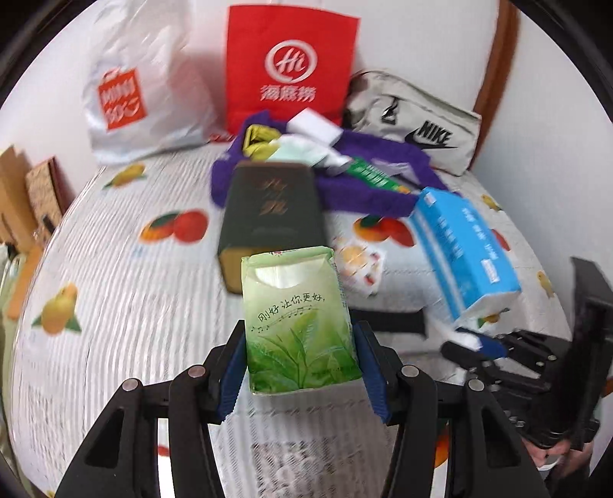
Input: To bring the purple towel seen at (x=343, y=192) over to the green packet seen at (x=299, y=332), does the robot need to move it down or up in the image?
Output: Down
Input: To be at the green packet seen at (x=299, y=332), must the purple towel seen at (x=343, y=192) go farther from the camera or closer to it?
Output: Closer
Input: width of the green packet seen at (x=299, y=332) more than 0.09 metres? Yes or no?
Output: No
